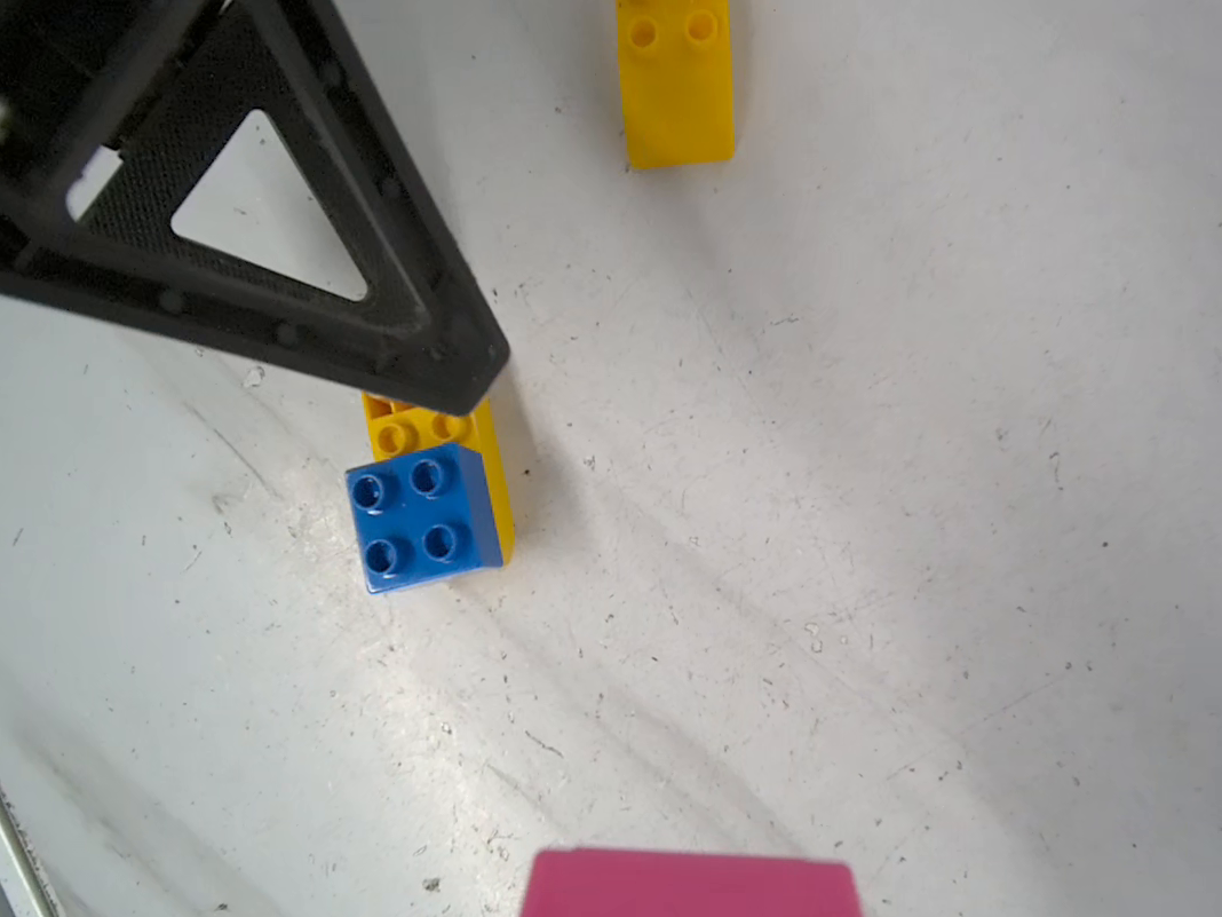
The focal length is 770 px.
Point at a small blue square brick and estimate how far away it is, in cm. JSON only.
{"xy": [423, 518], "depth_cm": 20.2}
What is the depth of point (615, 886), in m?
0.07
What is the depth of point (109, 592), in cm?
24.7
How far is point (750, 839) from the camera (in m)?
0.23
